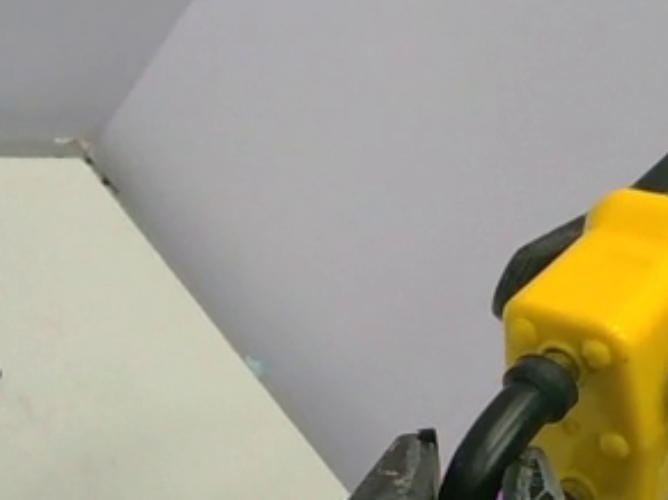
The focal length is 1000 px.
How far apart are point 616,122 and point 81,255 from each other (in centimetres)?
46.9

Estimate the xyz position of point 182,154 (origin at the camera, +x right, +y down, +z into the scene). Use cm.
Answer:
(-14.2, -9.1, 102.7)

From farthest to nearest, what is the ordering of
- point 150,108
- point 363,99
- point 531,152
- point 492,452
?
point 150,108 → point 363,99 → point 531,152 → point 492,452

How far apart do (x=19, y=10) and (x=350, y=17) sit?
269 mm

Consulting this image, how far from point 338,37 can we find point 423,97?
0.330ft

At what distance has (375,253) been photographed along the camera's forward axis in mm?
916

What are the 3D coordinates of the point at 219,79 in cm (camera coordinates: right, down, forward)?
(-10.3, -16.0, 99.8)

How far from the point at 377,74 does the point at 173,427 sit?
35.2 cm

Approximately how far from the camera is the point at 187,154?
3.361 feet

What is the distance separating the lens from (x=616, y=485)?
5.94 inches

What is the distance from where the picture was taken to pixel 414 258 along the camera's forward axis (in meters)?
0.895

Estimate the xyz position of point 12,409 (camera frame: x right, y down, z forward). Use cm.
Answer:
(-22.2, 11.4, 73.9)

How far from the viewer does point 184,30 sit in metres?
1.014

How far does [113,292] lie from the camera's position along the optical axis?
0.901 metres

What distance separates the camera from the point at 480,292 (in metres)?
0.862

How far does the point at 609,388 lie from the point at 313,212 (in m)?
0.810

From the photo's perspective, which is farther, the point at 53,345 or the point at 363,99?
the point at 363,99

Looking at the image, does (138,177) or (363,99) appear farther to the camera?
(138,177)

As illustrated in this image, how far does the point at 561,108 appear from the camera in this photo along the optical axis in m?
0.815

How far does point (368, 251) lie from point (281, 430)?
17.9 cm

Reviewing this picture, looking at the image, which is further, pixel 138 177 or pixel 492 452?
pixel 138 177

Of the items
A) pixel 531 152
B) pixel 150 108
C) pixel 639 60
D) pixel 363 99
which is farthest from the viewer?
pixel 150 108

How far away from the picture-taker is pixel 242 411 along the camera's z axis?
2.889ft
